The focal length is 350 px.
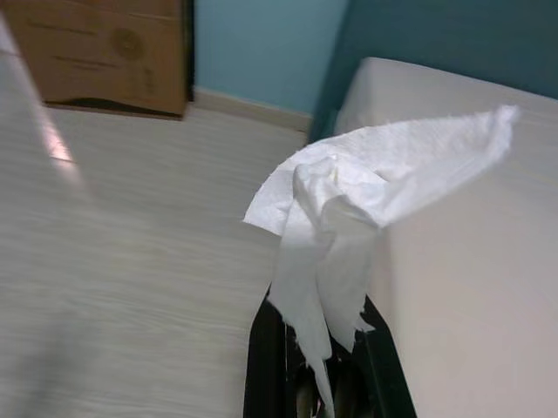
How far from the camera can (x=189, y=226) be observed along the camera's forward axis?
0.928 meters

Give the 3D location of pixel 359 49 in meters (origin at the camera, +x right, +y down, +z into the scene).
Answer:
(0.195, -0.377, 0.858)

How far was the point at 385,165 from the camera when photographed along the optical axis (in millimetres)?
91

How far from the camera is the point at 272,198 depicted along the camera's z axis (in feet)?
0.298

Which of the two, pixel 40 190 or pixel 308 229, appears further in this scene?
pixel 40 190

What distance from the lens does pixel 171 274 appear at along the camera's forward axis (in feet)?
2.798

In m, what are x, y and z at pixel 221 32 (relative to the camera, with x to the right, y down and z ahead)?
(-0.160, -0.479, 0.985)

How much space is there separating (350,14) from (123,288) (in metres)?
0.835

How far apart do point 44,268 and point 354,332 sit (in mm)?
948

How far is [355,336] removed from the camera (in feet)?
0.223

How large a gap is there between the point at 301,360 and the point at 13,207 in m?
1.046

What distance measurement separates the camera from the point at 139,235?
2.924 feet

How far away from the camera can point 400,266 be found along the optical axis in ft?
1.460

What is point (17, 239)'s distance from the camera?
840mm

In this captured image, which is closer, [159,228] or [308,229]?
[308,229]

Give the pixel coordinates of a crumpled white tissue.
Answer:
[349,200]

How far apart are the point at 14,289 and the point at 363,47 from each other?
38.81 inches

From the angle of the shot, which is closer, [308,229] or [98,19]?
[308,229]
